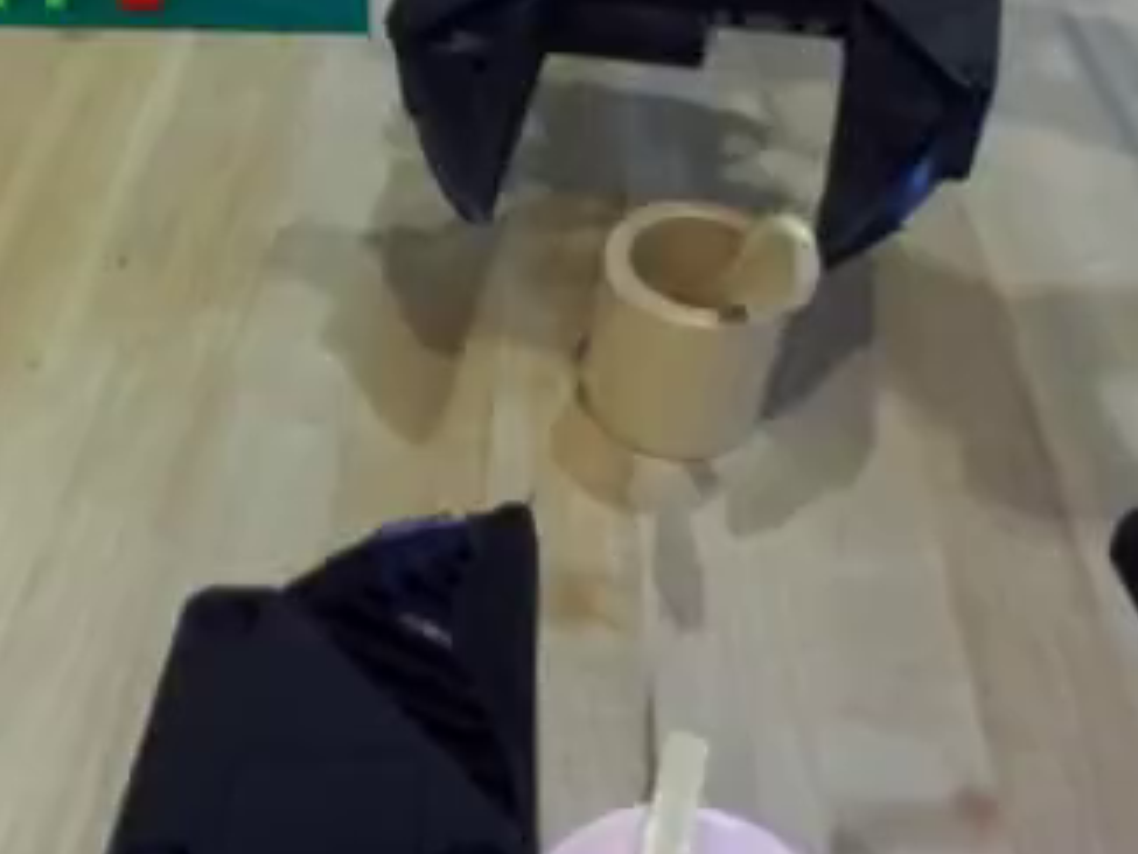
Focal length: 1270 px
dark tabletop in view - NO
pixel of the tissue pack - Not in frame
